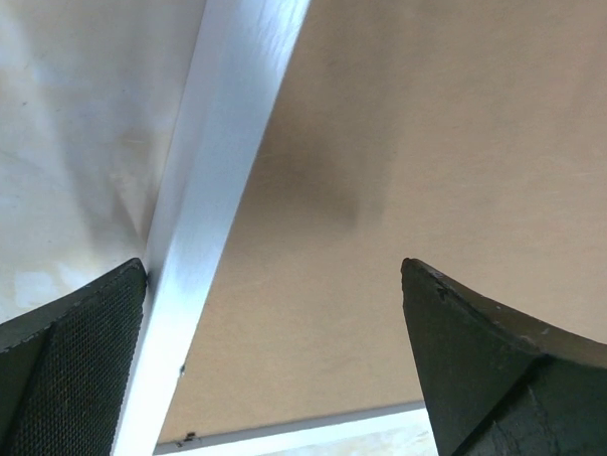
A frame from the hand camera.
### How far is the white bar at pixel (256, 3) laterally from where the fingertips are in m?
Left 0.005 metres.

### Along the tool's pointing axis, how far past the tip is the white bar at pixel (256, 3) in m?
0.028 metres.

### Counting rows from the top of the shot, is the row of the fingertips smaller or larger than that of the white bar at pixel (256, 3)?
Larger.

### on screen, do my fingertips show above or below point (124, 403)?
Above.

